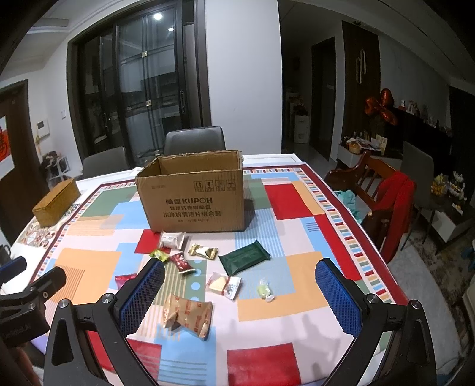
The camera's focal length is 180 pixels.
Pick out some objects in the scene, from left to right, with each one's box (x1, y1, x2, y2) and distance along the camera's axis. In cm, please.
gray chair: [82, 147, 130, 179]; 87.2 cm
red candy packet: [115, 273, 137, 290]; 27.9 cm
cardboard box: [135, 151, 245, 232]; 36.0 cm
gold candy packet: [149, 249, 170, 263]; 35.2 cm
white wrapped snack: [158, 232, 186, 250]; 37.3 cm
brown paper snack packet: [162, 294, 213, 339]; 23.2 cm
gray chair: [164, 126, 226, 155]; 102.8 cm
red candy packet: [169, 252, 196, 274]; 32.4 cm
gold candy packet: [189, 243, 218, 260]; 37.3 cm
white wrapped snack: [205, 273, 241, 300]; 29.6 cm
dark green snack packet: [219, 240, 271, 276]; 34.7 cm
light green wrapped candy: [257, 279, 275, 302]; 28.6 cm
wooden chair: [324, 151, 396, 249]; 79.7 cm

